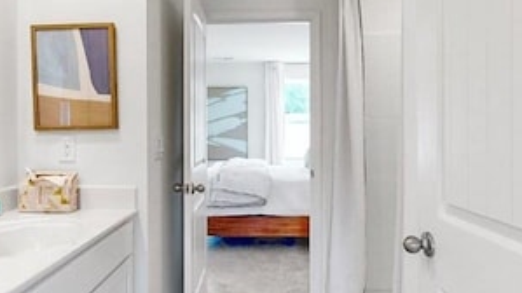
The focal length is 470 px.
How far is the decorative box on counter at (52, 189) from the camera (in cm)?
194.2
